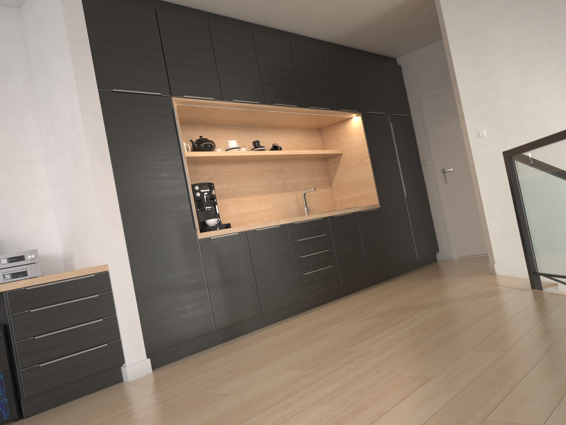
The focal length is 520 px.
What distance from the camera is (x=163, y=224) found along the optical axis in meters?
3.65

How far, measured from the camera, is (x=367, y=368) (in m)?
2.53

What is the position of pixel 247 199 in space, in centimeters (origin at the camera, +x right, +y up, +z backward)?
(-35, 13, -514)

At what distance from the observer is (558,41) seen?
4787 millimetres

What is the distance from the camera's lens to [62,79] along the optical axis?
3444 mm

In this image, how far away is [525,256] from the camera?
3.71 meters

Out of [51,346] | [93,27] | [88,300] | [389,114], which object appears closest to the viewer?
[51,346]

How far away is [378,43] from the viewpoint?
240 inches

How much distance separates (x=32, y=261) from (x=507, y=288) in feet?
10.9

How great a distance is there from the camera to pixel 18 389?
2.83 m

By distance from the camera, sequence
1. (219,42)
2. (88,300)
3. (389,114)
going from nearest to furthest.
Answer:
(88,300)
(219,42)
(389,114)

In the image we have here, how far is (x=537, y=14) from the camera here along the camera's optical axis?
4.79 meters

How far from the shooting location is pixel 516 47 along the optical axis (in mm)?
4763

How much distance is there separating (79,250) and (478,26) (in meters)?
3.93

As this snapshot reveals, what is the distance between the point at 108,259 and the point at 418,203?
428 cm

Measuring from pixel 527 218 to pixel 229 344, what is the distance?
90.7 inches

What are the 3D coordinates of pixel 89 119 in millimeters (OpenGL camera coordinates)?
(-1259, 605, -3367)

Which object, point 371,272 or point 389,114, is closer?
point 371,272

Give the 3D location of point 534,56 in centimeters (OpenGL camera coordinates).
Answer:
(231, 143, -476)

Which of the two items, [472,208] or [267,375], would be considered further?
[472,208]

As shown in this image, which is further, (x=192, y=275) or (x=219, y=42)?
(x=219, y=42)

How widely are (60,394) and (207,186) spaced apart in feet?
6.06

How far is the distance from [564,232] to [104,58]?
3.20 metres
